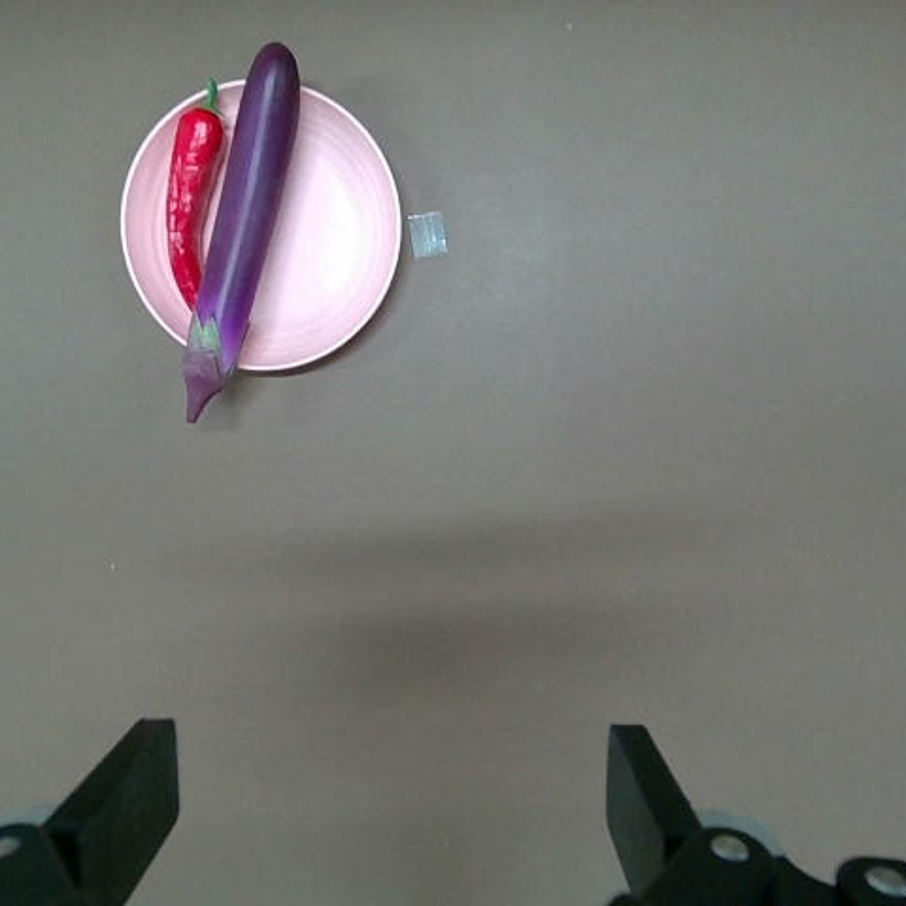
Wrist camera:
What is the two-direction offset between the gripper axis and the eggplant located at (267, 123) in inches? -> Move 4.0 in left and 9.9 in up to align with the eggplant.
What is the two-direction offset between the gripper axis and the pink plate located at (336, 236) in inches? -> Move 2.6 in left and 7.5 in up to align with the pink plate.
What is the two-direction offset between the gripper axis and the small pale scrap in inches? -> Move 0.0 in right and 7.3 in up to align with the small pale scrap.
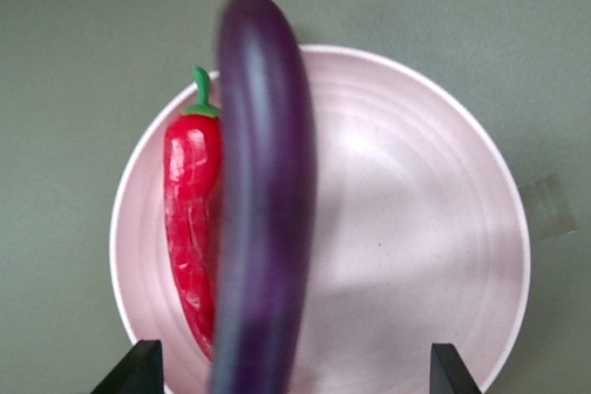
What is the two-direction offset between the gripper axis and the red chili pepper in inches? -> Move 1.9 in left and 2.6 in up to align with the red chili pepper.
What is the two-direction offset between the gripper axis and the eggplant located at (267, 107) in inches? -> Move 0.4 in left and 3.5 in up to align with the eggplant.
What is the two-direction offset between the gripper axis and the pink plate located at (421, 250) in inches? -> Move 2.2 in right and 0.9 in up to align with the pink plate.
